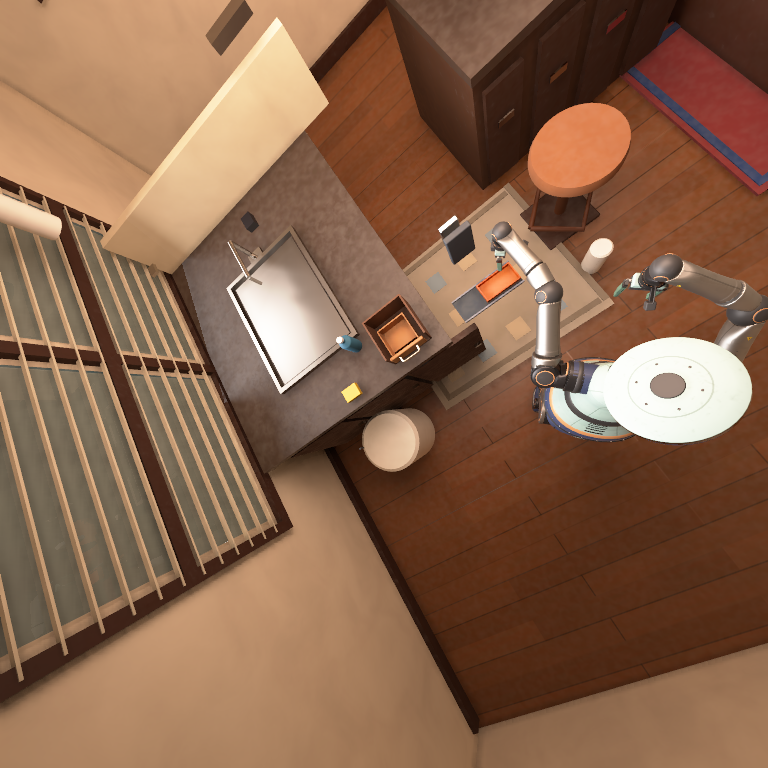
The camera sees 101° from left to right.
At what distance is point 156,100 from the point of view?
2.547 metres

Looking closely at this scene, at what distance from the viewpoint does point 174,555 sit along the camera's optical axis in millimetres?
1271

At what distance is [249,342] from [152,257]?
0.895 m

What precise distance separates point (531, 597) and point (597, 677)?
1.818 feet

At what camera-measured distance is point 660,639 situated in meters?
1.895

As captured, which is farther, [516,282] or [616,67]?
[616,67]

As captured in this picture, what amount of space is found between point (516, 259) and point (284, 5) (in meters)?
3.138

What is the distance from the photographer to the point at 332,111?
2926 mm

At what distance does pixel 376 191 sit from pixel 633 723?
155.45 inches

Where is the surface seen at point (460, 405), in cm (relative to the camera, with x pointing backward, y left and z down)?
(-238.2, -58.0, 16.3)

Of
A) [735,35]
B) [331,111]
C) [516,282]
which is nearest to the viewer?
[516,282]

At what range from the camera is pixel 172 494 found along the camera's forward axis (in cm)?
141.2

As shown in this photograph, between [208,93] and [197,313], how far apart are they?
2.084 meters

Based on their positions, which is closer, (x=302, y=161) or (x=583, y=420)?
(x=583, y=420)

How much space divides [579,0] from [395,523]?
324.1 cm

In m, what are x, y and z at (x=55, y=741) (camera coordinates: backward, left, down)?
(-0.836, 0.874, 0.951)

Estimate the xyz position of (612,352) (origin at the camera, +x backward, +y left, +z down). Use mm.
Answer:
(-2051, -1490, -205)

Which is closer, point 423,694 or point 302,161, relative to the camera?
point 302,161

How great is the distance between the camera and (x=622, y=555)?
1.981 meters

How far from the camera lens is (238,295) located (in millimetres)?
2001

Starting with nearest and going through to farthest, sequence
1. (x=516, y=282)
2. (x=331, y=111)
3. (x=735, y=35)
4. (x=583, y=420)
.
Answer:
(x=583, y=420), (x=516, y=282), (x=735, y=35), (x=331, y=111)

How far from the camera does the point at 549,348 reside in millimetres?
1109

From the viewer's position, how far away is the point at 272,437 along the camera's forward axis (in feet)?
6.080
